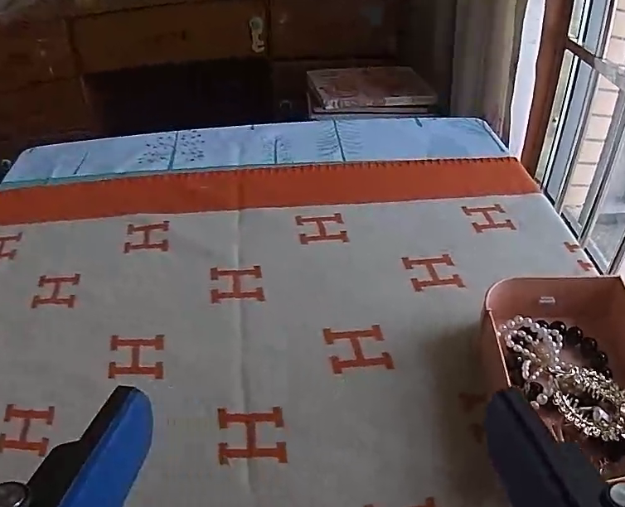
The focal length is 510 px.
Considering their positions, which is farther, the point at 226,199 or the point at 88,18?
the point at 88,18

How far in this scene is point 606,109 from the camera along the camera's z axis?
88.2 centimetres

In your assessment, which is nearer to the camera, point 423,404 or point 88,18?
point 423,404

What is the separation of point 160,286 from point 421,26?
984 mm

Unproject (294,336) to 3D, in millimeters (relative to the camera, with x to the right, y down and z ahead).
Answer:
(-14, 66, 398)

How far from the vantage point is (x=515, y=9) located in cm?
70.1

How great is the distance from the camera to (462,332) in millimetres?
398

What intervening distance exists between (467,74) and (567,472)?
0.895 meters

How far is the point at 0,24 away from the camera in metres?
1.063

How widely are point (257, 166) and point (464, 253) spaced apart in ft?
0.853

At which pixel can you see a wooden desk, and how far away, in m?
(186, 33), 1.129 m

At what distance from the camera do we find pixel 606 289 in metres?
0.375

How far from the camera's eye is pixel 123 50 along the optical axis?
113.4 centimetres

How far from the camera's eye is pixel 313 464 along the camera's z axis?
1.034ft

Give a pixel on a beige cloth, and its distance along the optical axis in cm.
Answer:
[249,357], 38.3 cm

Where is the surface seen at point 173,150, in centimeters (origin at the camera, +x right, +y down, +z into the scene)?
(-17.8, -13.1, 62.4)

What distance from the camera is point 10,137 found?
1233 millimetres

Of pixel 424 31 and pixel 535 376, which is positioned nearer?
pixel 535 376

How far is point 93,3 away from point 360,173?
3.225ft
